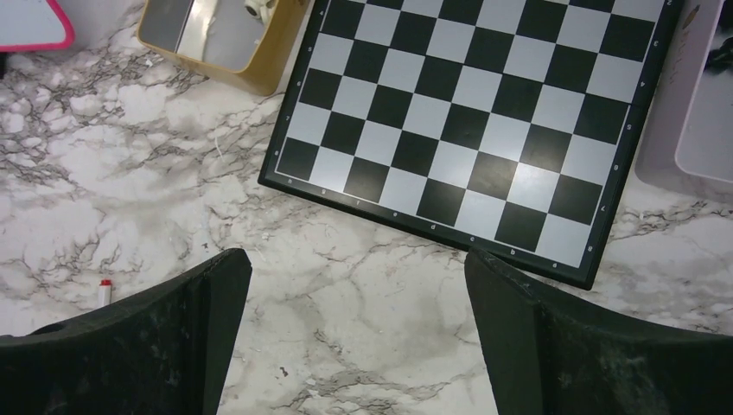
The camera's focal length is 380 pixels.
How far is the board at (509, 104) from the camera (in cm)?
30.4
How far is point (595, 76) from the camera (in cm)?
28.3
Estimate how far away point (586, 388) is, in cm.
6.7
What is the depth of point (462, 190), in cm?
29.7
